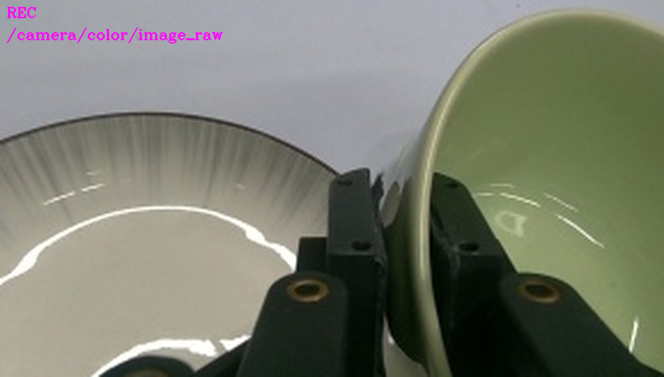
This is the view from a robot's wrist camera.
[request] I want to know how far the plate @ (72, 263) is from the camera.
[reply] The plate @ (72, 263) sits about 0.171 m away.
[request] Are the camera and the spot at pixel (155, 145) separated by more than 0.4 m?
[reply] No
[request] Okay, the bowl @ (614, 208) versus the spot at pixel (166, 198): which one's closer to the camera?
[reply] It's the bowl @ (614, 208).
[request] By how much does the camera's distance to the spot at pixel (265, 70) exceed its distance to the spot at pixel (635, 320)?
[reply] Around 0.099 m, I think.
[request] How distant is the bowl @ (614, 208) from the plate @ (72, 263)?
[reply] Estimated: 0.175 m.
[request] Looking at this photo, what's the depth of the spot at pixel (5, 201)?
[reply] The spot at pixel (5, 201) sits about 0.162 m away.
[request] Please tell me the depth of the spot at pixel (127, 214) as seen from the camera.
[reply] That's 0.183 m.
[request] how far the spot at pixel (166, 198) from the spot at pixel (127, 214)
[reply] I'd say 0.015 m.
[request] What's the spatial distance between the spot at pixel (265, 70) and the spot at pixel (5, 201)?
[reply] Just about 0.127 m.
